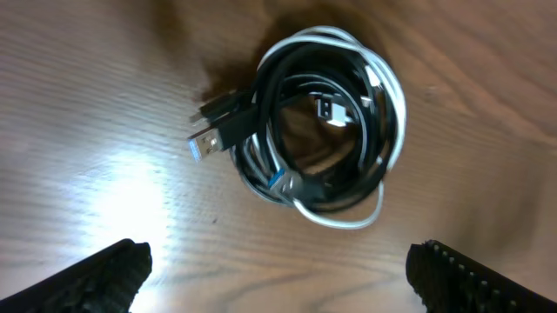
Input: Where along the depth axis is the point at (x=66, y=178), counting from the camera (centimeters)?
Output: 15.9
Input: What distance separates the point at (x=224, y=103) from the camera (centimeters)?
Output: 14.9
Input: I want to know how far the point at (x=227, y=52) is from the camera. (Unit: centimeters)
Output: 16.0
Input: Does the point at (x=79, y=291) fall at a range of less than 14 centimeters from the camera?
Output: Yes
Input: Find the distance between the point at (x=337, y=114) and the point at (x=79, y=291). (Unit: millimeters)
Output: 150
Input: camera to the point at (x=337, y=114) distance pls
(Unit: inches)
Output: 7.0
